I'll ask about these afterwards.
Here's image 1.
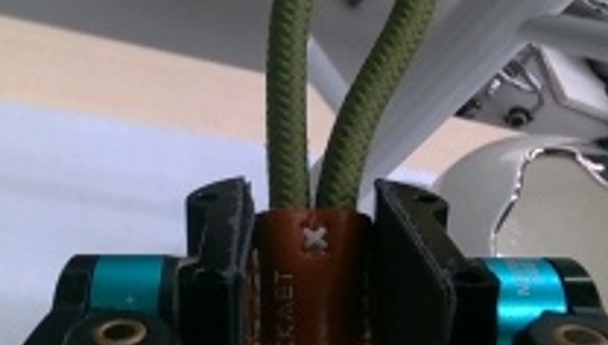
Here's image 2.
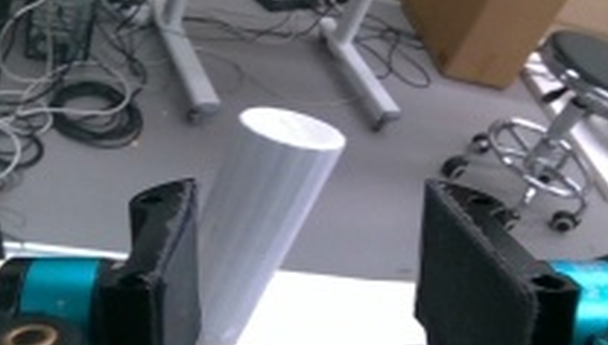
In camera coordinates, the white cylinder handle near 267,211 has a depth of 0.123 metres.
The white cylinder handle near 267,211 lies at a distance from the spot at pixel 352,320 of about 0.354 metres.
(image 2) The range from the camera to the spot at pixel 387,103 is 1.924 metres.
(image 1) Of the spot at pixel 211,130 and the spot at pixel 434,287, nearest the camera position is the spot at pixel 434,287.
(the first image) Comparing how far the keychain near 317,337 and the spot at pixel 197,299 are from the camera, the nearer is the spot at pixel 197,299.
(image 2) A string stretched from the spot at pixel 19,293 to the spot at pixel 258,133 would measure 0.052 metres.
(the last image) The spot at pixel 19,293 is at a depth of 0.076 metres.
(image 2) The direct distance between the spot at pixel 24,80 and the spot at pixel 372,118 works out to 0.980 metres.
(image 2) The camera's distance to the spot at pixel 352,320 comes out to 0.460 metres.
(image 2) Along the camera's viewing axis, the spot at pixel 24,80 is 1.476 metres out.
